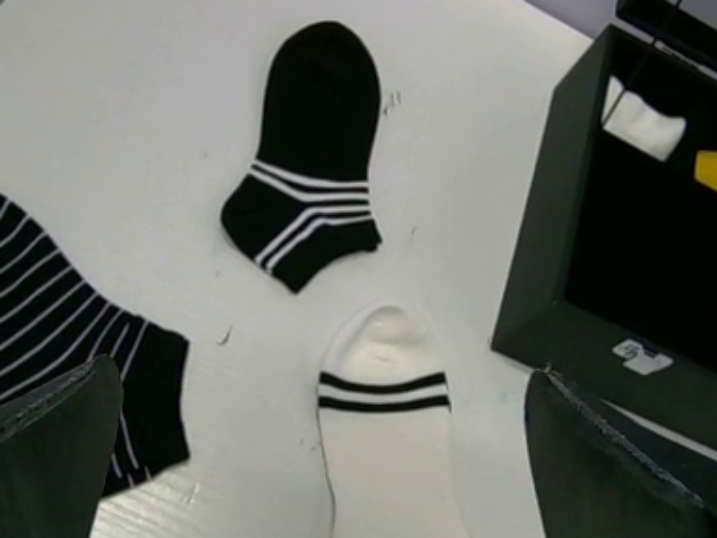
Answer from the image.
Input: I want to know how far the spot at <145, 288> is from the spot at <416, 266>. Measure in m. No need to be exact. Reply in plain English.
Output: The distance from the spot at <145, 288> to the spot at <416, 266> is 0.17 meters.
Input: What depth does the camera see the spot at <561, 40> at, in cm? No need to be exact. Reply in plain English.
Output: Seen from the camera, the spot at <561, 40> lies at a depth of 62 centimeters.
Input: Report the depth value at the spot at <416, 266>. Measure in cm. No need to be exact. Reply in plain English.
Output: The camera sees the spot at <416, 266> at a depth of 48 centimeters.
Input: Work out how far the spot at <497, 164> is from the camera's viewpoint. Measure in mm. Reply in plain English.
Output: The range from the camera to the spot at <497, 164> is 536 millimeters.
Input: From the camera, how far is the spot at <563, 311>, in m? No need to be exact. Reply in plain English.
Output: In this image, the depth of the spot at <563, 311> is roughly 0.40 meters.
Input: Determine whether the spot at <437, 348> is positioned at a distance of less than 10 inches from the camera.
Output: no
